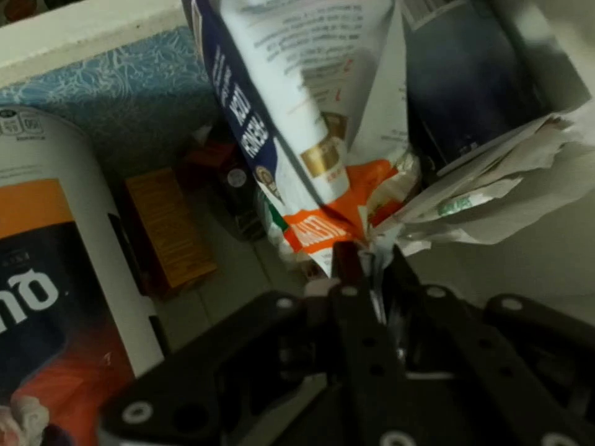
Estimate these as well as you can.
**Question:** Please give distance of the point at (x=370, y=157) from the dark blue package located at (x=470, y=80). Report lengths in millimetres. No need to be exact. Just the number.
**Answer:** 175

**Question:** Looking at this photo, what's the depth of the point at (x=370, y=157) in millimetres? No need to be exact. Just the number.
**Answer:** 173

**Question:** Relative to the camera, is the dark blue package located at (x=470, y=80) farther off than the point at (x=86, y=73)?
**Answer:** Yes

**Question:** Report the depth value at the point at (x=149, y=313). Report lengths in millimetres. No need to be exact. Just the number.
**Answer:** 272

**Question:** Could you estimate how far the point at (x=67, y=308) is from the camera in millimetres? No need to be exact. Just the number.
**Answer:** 234

